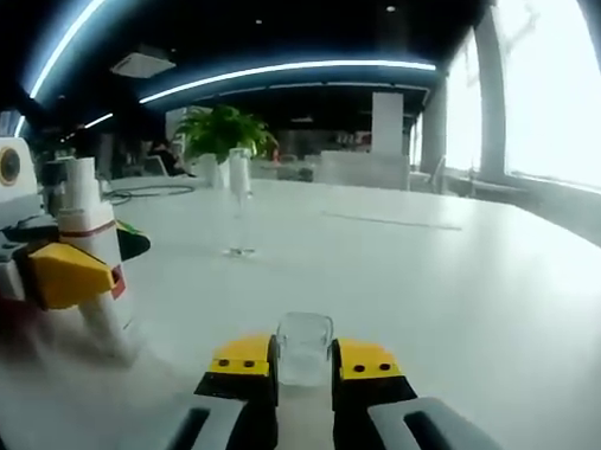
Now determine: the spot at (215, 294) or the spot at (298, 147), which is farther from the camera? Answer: the spot at (298, 147)
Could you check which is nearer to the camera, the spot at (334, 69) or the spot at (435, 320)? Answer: the spot at (435, 320)
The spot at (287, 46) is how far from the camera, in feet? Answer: ~10.0 ft
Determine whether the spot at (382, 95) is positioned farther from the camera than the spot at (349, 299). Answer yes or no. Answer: yes
